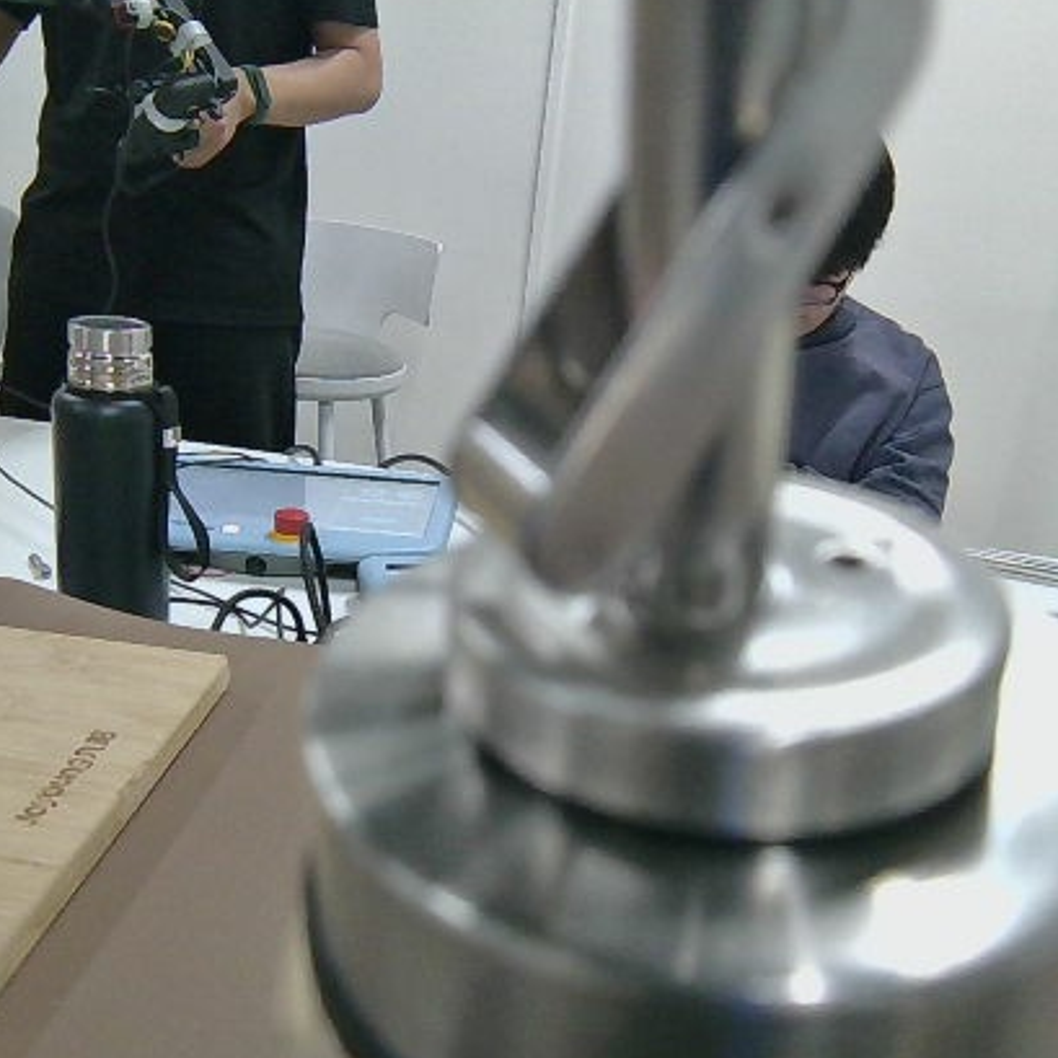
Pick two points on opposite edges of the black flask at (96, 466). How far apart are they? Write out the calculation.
Real size ~ 6.9 cm
Edges: (55, 466), (169, 466)
Size in the image = 169 - 55 = 114 px
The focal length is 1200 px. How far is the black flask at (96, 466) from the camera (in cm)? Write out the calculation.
Depth = focal length * real size / size in the image = 1200 * 6.9 / 114 = 72.6 cm
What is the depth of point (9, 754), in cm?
45.9
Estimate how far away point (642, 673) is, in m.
0.14
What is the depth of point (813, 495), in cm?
18.0
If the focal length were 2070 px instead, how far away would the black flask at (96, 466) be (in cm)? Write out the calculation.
Depth = focal length * real size / size in the image = 2070 * 6.9 / 114 = 125.3 cm
